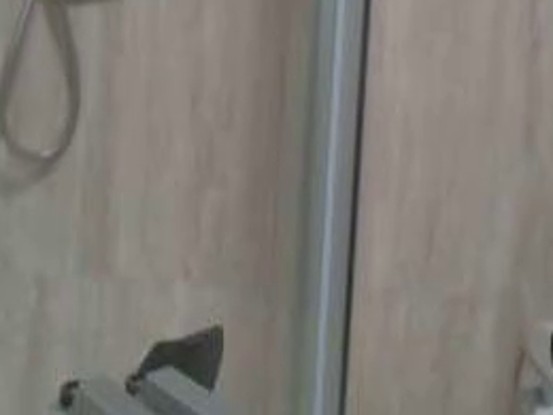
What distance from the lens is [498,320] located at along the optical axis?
1.177 meters

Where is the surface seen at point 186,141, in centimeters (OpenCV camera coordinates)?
(-13.9, -8.0, 111.2)

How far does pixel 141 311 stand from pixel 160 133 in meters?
0.211

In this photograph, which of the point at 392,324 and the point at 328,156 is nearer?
the point at 328,156

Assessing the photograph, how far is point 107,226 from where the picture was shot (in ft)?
3.647

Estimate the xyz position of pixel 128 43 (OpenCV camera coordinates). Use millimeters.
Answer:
(-225, -192, 1093)

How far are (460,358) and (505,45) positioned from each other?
16.06 inches

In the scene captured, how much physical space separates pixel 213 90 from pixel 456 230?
43.9 cm

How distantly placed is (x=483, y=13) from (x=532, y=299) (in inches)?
14.97

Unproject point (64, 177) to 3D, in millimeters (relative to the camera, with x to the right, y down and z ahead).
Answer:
(-318, -37, 1100)

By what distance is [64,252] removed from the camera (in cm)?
110.9

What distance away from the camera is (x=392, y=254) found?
1152 millimetres

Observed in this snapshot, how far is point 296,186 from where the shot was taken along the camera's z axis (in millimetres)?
1121

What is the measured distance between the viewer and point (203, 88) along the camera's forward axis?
3.634ft

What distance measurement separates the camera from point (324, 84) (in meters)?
0.770

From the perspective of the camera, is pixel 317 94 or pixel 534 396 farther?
pixel 534 396

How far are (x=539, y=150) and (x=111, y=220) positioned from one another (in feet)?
2.343

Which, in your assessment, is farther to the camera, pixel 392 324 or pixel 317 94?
pixel 392 324

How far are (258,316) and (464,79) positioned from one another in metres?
0.451

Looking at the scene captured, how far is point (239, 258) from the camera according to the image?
1133 millimetres

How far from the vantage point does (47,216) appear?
3.617 feet
